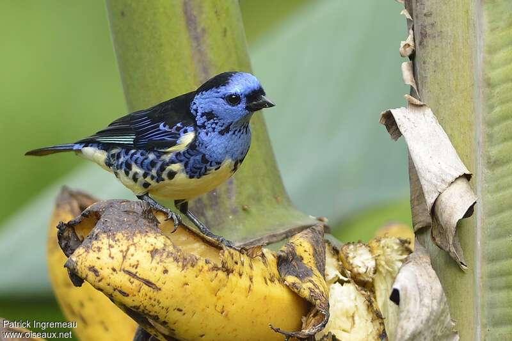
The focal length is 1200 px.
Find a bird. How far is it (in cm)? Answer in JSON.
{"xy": [178, 144], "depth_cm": 69.0}
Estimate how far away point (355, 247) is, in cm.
56.7
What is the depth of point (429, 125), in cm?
53.2
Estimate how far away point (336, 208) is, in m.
0.754
